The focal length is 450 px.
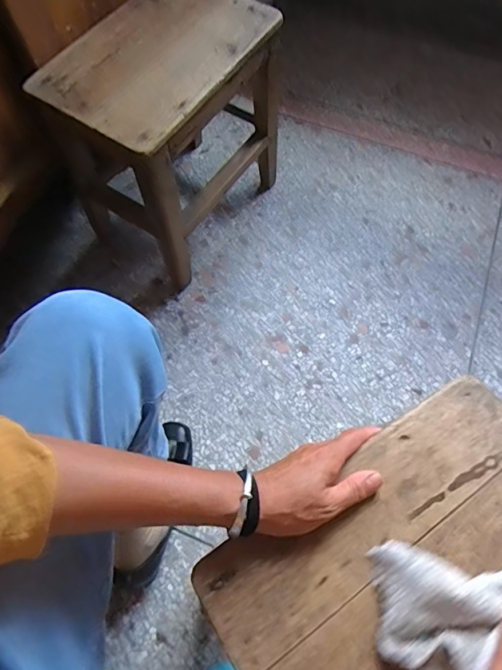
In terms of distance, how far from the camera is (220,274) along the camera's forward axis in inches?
34.02

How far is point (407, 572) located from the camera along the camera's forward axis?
0.342 m

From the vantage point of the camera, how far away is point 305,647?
34.1 centimetres

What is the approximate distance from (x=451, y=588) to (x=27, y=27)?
2.466 feet

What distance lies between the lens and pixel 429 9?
1.078 meters

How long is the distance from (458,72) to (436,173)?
1.190 feet

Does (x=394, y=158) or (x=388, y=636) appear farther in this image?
(x=394, y=158)

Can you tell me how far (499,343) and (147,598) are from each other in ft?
2.353

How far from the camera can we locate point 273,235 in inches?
35.24

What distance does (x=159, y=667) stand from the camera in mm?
622

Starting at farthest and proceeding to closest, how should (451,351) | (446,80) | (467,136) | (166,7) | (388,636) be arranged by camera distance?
(446,80), (467,136), (451,351), (166,7), (388,636)

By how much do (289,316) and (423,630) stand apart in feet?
1.832

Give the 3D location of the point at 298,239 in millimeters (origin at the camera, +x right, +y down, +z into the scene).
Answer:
(96, -193, 891)

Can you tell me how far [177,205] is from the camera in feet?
2.176

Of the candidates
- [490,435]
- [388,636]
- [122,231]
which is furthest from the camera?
[122,231]

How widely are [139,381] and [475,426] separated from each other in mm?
304

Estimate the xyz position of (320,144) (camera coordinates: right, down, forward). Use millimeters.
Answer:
(157, -433, 995)

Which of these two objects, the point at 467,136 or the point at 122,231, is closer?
the point at 122,231

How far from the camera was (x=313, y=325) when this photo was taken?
820 millimetres

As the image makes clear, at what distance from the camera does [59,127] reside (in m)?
0.617

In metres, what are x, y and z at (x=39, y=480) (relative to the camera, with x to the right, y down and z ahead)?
(-0.138, 0.094, 0.295)

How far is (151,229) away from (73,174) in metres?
0.152

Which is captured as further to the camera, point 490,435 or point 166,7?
point 166,7
